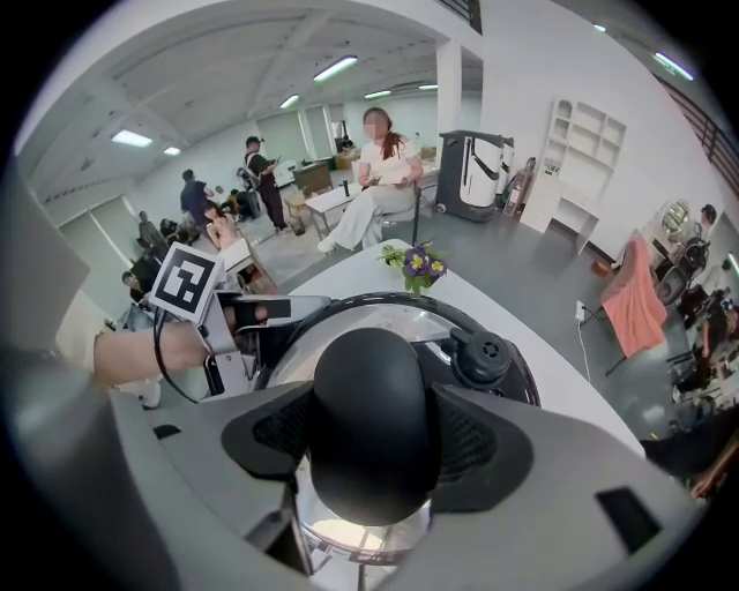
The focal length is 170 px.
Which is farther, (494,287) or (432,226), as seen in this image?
(432,226)

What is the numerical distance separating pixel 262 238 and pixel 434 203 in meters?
2.943

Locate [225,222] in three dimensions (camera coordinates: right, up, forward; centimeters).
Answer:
(-184.8, 93.8, 166.9)

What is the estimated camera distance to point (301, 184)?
134.07 inches

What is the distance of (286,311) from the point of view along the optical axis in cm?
17.8

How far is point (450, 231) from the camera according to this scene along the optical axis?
6.351 ft

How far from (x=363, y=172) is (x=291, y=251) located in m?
1.577

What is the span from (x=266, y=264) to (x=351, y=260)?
7.301 ft

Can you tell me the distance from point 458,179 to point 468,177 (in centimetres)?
12.0

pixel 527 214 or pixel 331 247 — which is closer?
pixel 331 247

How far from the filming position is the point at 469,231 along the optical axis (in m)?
1.910

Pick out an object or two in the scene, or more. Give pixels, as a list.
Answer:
- lid (319, 331)

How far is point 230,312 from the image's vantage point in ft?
0.487

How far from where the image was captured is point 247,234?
294.2 centimetres

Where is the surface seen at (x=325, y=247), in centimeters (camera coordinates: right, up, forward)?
(-40.4, 40.6, 134.8)

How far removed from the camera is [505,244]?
67.89 inches

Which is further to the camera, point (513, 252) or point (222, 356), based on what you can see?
point (513, 252)

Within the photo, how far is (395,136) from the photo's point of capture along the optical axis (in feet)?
3.175
